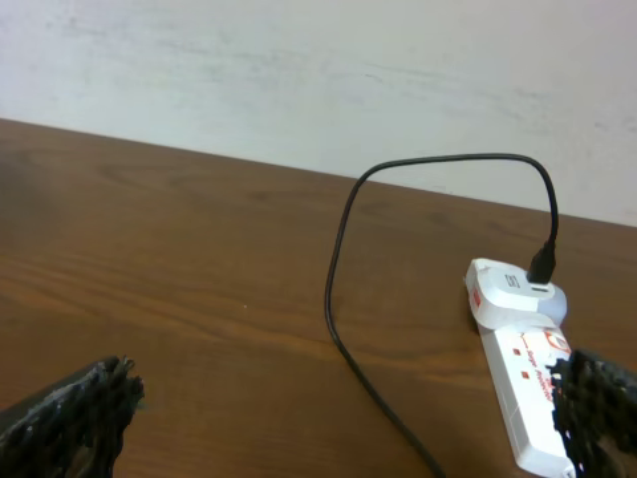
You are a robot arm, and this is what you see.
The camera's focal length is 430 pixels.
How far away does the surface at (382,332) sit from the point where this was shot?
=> 34.6 centimeters
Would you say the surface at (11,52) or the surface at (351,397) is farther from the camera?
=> The surface at (11,52)
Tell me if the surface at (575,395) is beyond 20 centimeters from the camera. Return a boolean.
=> False
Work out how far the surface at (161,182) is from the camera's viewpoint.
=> 53.3 centimeters
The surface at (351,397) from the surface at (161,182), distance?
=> 36.8 centimeters
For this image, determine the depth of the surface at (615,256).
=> 49.0 centimeters
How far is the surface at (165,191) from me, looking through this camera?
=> 51.4 centimeters
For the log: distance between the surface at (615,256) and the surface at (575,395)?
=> 51.3 centimeters
